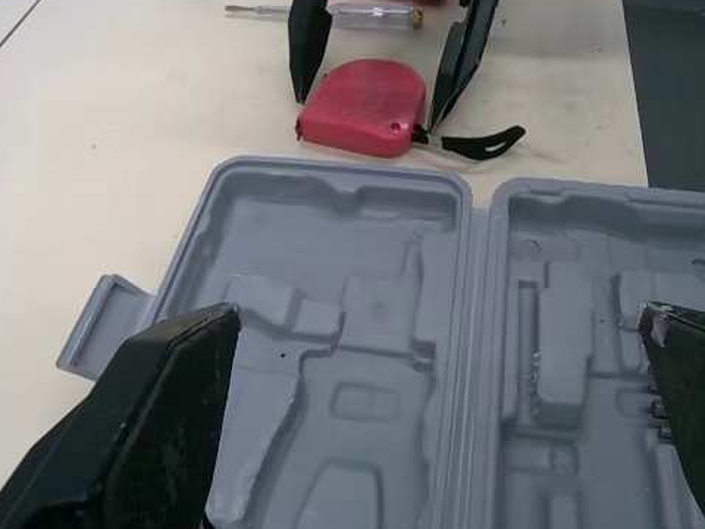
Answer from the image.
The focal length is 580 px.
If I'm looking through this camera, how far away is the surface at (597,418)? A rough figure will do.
0.20 m from the camera.
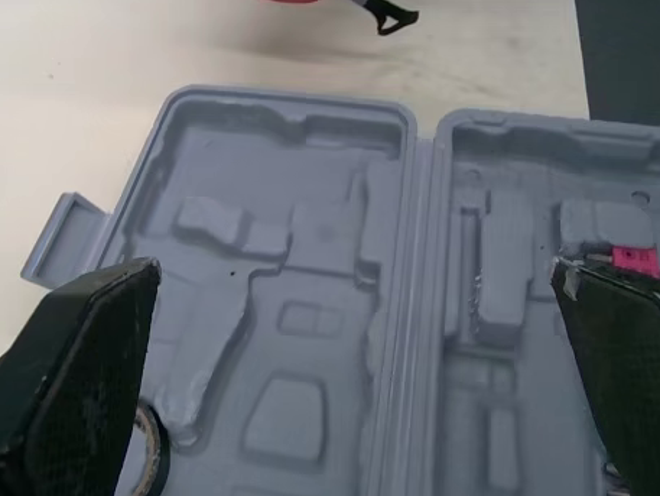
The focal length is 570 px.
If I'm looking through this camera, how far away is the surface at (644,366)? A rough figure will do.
0.08 m from the camera.
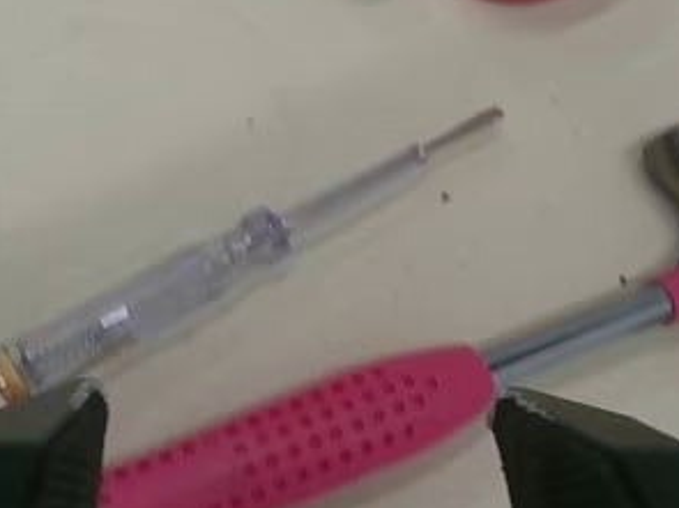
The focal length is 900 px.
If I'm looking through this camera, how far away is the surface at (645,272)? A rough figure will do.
0.21 m from the camera.
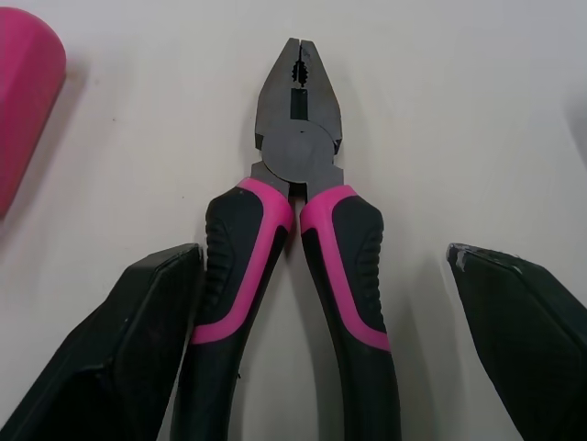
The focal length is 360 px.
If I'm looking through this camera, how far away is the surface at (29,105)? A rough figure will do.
0.10 m from the camera.
